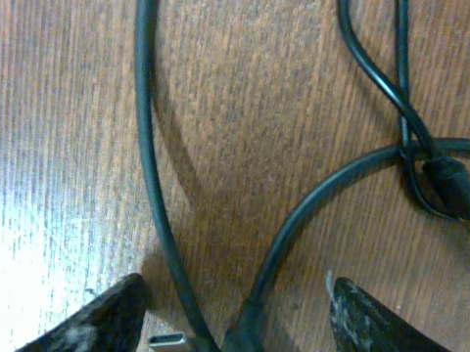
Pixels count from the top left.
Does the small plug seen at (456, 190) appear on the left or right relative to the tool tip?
The answer is right.
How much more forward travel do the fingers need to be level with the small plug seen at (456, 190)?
Something like 0.007 m.
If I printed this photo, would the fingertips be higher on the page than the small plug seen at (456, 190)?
No.
